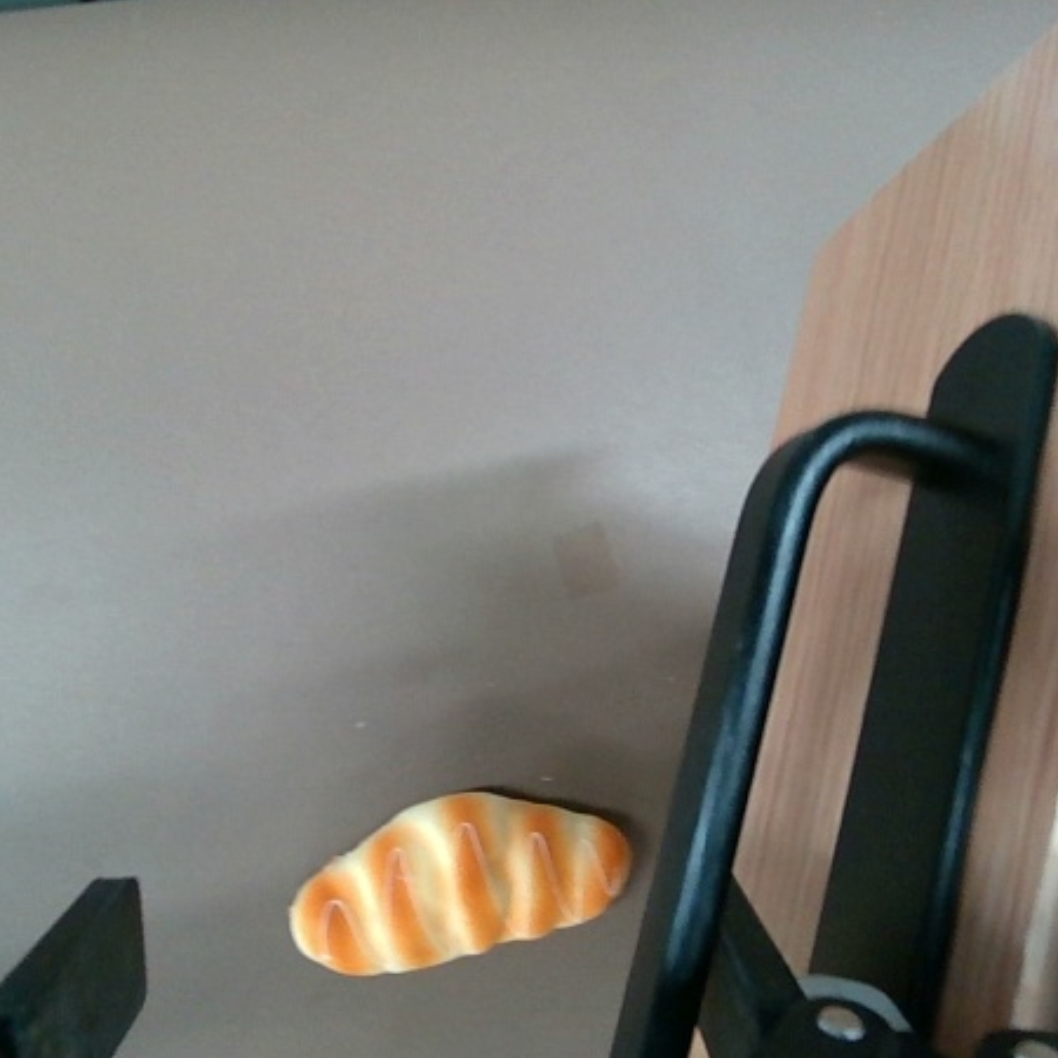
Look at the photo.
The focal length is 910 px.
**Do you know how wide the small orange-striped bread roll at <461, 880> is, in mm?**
~60 millimetres

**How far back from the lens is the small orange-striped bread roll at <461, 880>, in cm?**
~34.3 centimetres

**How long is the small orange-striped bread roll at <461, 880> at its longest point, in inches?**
~5.3 inches

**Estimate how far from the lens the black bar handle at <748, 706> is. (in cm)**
~12.0 centimetres

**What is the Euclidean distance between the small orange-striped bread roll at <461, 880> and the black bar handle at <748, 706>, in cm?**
~24.9 centimetres

